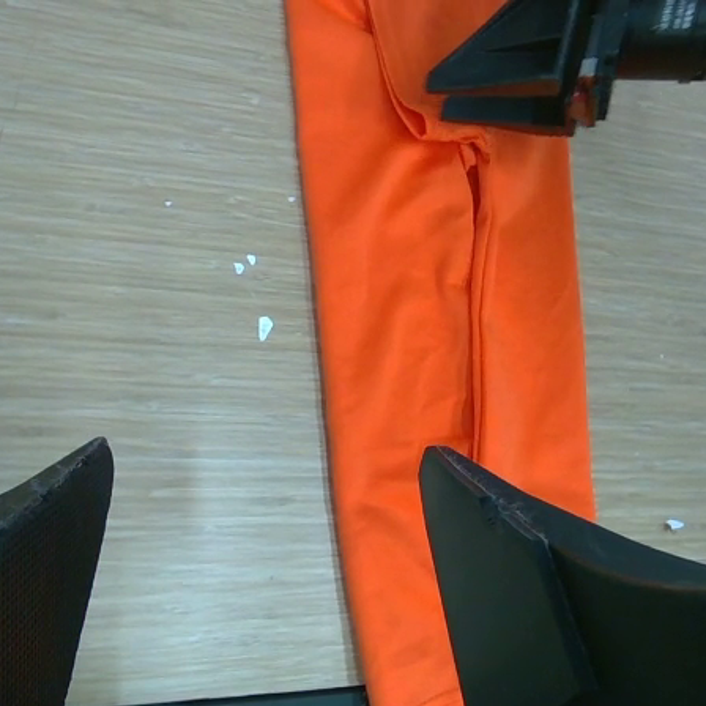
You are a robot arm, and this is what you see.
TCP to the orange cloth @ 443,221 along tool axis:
27.9 centimetres
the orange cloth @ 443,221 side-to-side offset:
right 11.6 centimetres
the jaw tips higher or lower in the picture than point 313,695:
higher
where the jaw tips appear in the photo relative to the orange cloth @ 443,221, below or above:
below
